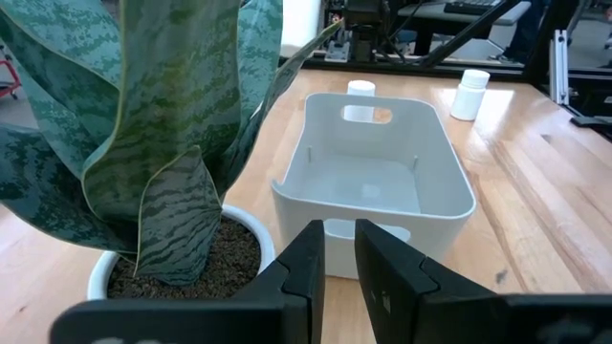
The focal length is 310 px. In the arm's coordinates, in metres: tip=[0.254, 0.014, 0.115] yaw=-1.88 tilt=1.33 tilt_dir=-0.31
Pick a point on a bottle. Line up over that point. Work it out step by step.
Bottle: pixel (472, 86)
Spot straight below the gripper: below the image
Offset right in the image ≈ 0.232 m
Offset up in the image ≈ 0.371 m
Image right, in the arm's axes = (cos(yaw), sin(yaw)) = (cos(-1.88), sin(-1.88)) = (-0.304, -0.953)
Image up, in the arm's axes = (-sin(yaw), cos(yaw)) = (0.953, -0.304)
Move = offset right · image right + offset up · image up = 0.232 · (-0.304, -0.953) + 0.371 · (0.953, -0.304) = (0.283, -0.334) m
New position = tip + move = (0.254, 0.014) + (0.283, -0.334) = (0.537, -0.320) m
Distance to move = √(0.283² + (-0.334)²) = 0.438 m
Lined up before the move (within 0.02 m)? 0.438 ≥ 0.02, so no
